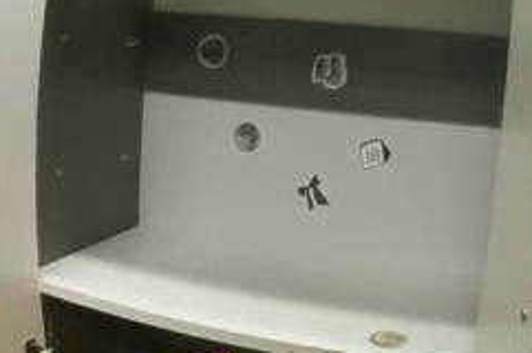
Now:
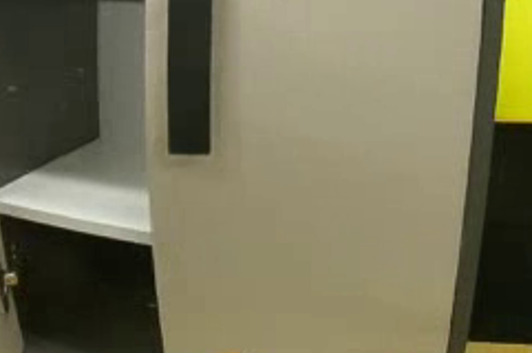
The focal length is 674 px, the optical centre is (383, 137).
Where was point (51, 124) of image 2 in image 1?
[95, 209]
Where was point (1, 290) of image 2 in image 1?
out of view
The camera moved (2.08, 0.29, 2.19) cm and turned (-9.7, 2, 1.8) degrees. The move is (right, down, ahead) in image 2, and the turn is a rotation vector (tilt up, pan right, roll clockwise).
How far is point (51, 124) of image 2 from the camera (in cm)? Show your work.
Match in image 1: (95, 209)
Lens distortion: too large to triangulate
Estimated depth ≈ 70.9 cm
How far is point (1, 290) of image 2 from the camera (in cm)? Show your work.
Match in image 1: out of view, so can't triangulate
Estimated depth ≈ 61.3 cm
